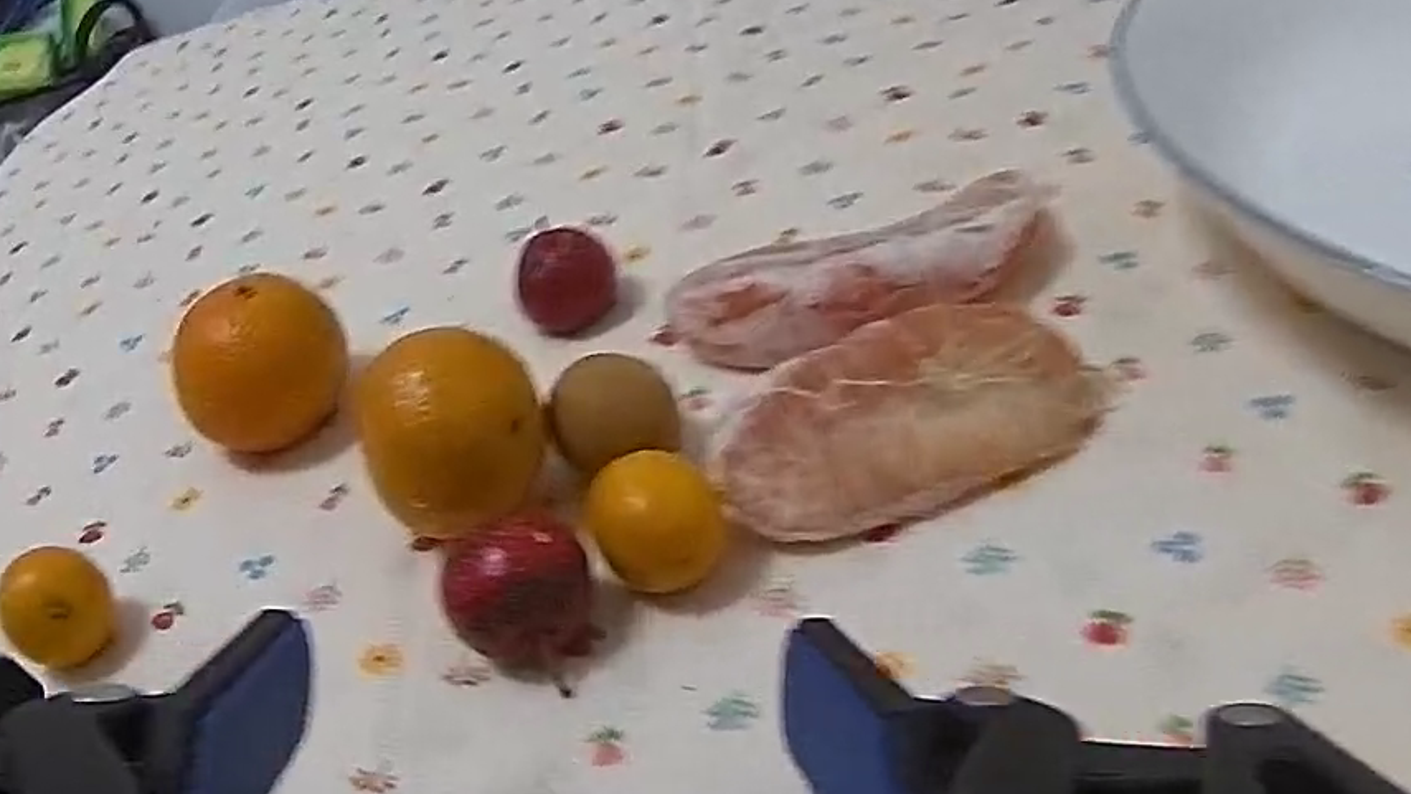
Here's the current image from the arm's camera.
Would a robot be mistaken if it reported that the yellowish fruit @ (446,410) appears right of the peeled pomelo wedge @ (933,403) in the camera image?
yes
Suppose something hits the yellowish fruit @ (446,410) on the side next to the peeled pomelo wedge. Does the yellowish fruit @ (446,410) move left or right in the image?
left
